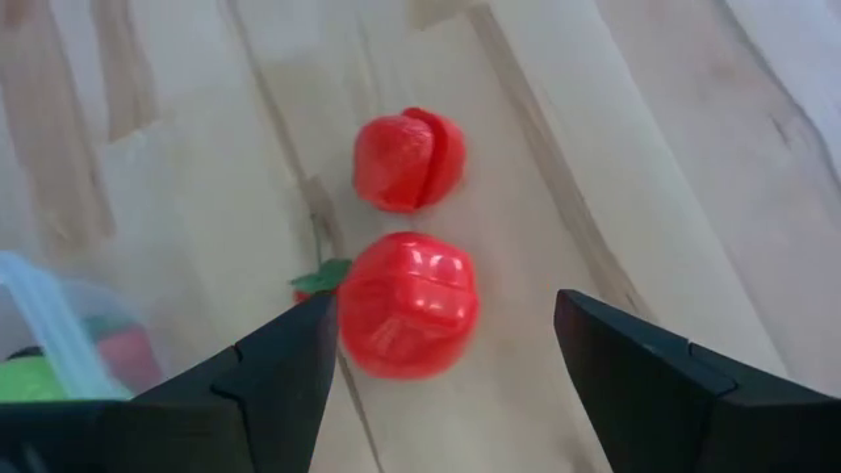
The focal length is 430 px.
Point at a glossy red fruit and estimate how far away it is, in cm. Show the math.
Position in the image: (408, 289)
Edges: (408, 233), (408, 379)
Apparent size = 379 − 233 = 146 px
Real size ≈ 5.2 cm
Distance = focal length × real size / apparent size = 430 × 5.2 / 146 = 15.3 cm
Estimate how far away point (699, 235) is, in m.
0.184
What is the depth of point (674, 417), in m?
0.067
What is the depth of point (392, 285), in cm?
14.7
